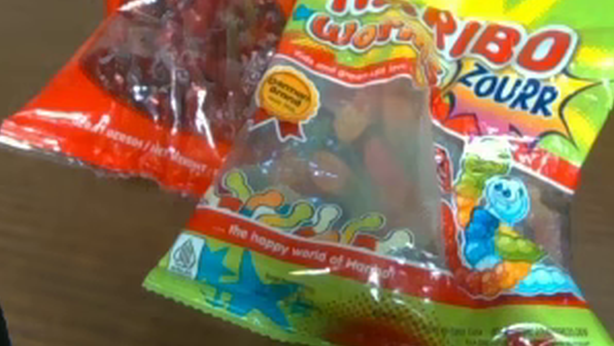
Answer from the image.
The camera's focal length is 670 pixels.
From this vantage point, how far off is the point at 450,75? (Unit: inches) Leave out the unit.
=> 9.8
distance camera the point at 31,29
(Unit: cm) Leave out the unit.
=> 30.0
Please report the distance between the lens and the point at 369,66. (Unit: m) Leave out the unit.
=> 0.241
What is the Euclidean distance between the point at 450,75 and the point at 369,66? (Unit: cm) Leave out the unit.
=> 3.2
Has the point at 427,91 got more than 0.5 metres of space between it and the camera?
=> nope
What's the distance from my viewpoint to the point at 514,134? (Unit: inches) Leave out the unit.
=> 9.2
